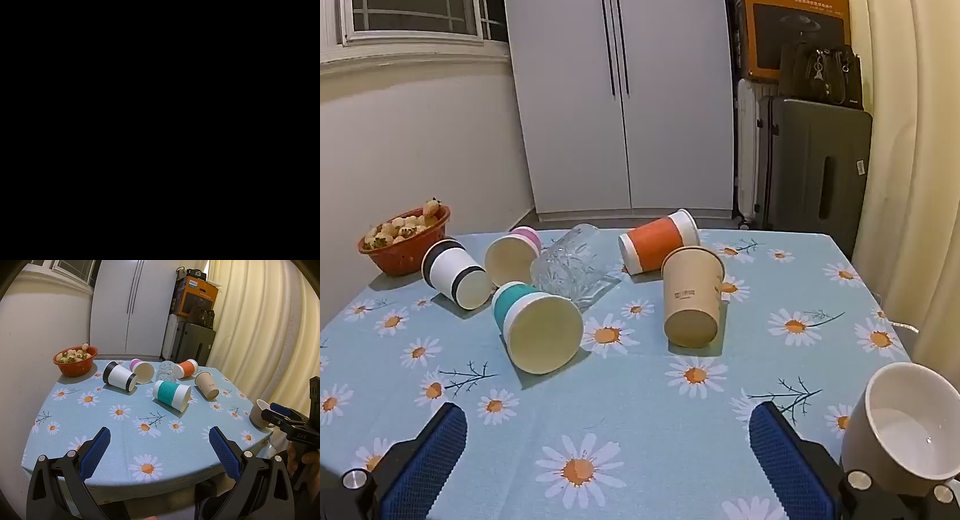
What's the depth to the point at <788, 83>?

Roughly 105.9 cm

Let me know the depth of the point at <661, 60>.

Roughly 141.5 cm

How far is the teal cup near <537, 328> from the point at <899, 302>?

Roughly 118.5 cm

Estimate the true distance between the point at <788, 83> and the point at <379, 211>.

Roughly 136.9 cm

How far does the camera sit from the teal cup near <537, 328>?

Roughly 29.5 cm

Tell me the distance from the viewpoint to the point at <899, 302>.

Roughly 95.7 cm

